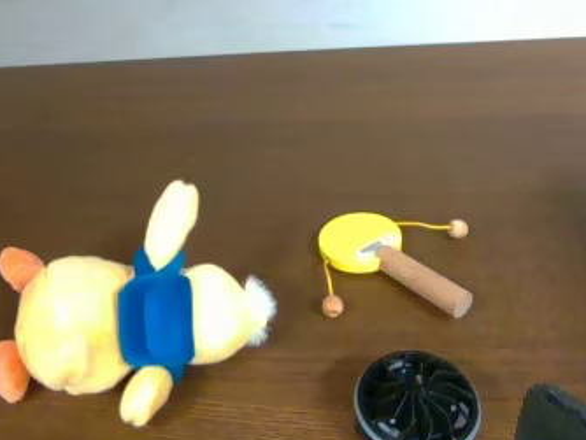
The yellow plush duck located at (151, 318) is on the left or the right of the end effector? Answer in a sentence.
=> The side of the gripper that the yellow plush duck located at (151, 318) is on is the left.
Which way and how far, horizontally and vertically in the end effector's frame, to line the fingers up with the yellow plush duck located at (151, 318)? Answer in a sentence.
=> The in-plane displacement from the gripper axis to the yellow plush duck located at (151, 318) amounts to 4.6 centimeters to the left and 8.4 centimeters down.
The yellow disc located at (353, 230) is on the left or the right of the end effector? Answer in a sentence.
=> The side of the gripper that the yellow disc located at (353, 230) is on is the right.
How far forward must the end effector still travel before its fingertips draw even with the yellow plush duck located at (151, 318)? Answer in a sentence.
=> Along the gripper's pointing direction, the yellow plush duck located at (151, 318) lies ahead of the fingertips by 14.3 centimeters.
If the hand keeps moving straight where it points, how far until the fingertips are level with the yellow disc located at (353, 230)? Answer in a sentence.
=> Looking down the gripper's axis, the fingertips are behind the yellow disc located at (353, 230) by 23.8 centimeters.
